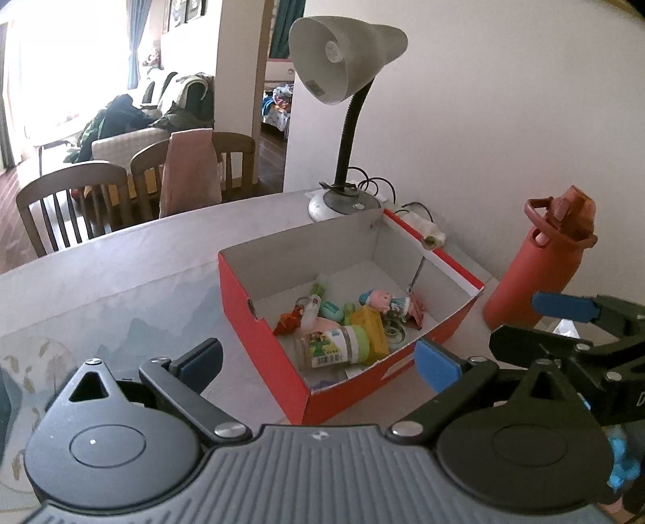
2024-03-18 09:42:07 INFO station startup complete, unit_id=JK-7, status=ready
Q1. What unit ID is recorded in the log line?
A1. JK-7

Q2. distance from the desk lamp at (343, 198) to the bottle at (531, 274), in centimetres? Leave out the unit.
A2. 40.9

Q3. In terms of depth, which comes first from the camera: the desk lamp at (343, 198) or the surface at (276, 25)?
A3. desk lamp at (343, 198)

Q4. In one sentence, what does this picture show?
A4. A dark gripper reaches towards an open box of small items on a table in a home, with a lamp and a red bottle nearby.

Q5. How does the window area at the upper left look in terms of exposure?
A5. Very bright and overexposed

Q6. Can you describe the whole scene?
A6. An open red box with a pale interior sits on a table, holding a jar and a jumble of small colourful items. A desk lamp stands behind it and a red bottle to its right, with a dark gripper in the foreground. Wooden chairs and a bright living area are visible in the background.

